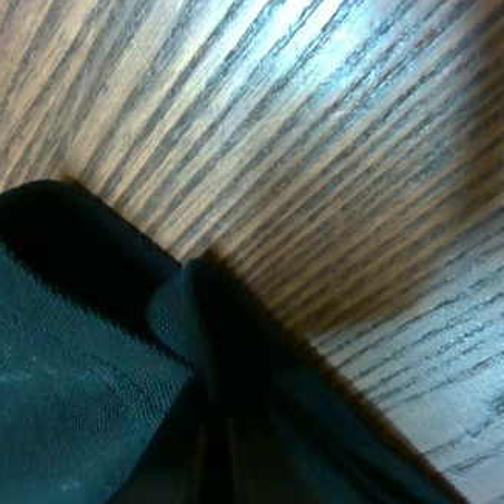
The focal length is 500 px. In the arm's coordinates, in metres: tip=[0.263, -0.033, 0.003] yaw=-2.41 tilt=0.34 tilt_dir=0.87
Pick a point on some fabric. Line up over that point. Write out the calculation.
Fabric: at (105, 383)
Where the gripper would land: (237, 359)
Error right in the image ~ -0.028 m
Error up in the image ~ -0.009 m
Image right, in the arm's axes = (cos(yaw), sin(yaw)) = (cos(-2.41), sin(-2.41)) = (-0.744, -0.668)
Image up, in the arm's axes = (-sin(yaw), cos(yaw)) = (0.668, -0.744)
Move = error right * image right + error up * image up = -0.028 * (-0.744, -0.668) + (-0.009) * (0.668, -0.744) = (0.015, 0.025) m
Target = tip + move = (0.263, -0.033) + (0.015, 0.025) = (0.278, -0.008) m
Length of the move = sqrt(0.015**2 + 0.025**2) = 0.029 m
Lined up to begin with (within 0.02 m)? 0.029 >= 0.02, so no
